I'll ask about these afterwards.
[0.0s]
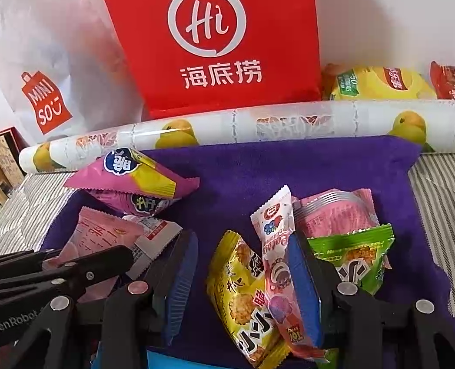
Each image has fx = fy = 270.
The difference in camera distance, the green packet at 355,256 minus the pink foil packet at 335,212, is -3.0 centimeters.
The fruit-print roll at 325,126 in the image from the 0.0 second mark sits 24.4 centimeters from the camera.
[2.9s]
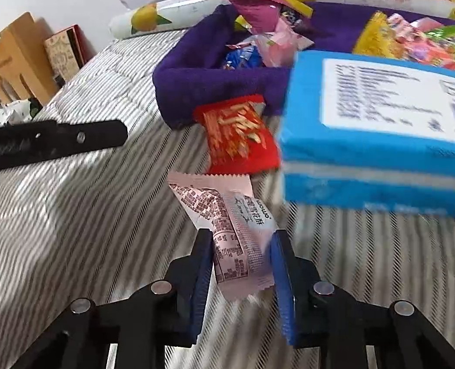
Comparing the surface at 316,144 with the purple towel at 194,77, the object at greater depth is the purple towel at 194,77.
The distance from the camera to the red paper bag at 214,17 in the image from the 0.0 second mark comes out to 23.0 centimeters.
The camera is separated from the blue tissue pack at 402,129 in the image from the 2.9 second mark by 10.3 centimeters.
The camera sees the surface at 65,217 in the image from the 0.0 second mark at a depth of 24.0 centimeters.
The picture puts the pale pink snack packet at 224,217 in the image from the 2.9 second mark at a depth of 12.2 centimeters.
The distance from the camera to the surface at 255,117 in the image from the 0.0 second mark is 26.0 centimeters.
